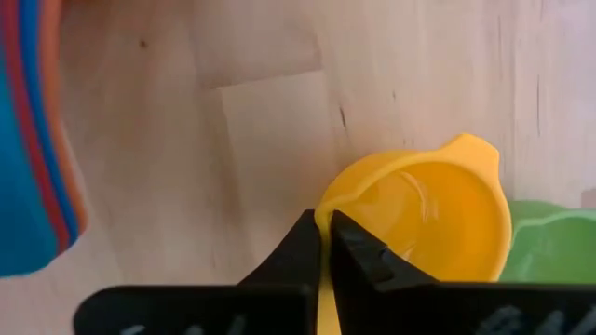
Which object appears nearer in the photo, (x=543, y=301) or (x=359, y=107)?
(x=543, y=301)

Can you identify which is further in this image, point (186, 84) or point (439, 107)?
point (439, 107)

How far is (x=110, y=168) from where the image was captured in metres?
0.101

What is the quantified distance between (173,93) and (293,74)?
0.141 ft

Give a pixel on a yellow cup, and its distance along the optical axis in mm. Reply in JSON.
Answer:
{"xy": [420, 223], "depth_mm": 131}

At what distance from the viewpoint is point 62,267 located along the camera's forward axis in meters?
0.102

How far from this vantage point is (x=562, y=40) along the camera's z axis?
14.2cm

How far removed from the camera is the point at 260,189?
0.115 meters

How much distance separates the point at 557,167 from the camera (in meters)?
0.155

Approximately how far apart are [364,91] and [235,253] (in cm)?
8.2

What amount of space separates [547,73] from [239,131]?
5.83 inches

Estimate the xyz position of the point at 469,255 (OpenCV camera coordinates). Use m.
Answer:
(0.070, 0.035, 0.121)

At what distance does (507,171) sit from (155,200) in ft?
0.524

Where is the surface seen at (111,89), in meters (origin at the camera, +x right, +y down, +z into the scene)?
(-0.061, -0.026, 0.098)

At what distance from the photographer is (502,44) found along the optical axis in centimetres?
13.3

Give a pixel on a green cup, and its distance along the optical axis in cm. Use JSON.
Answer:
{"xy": [549, 247], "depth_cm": 14.8}

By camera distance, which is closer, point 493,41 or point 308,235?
point 308,235

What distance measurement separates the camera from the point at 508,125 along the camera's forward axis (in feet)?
0.466

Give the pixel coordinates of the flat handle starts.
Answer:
(474, 154)

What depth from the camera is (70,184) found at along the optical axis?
0.099 m
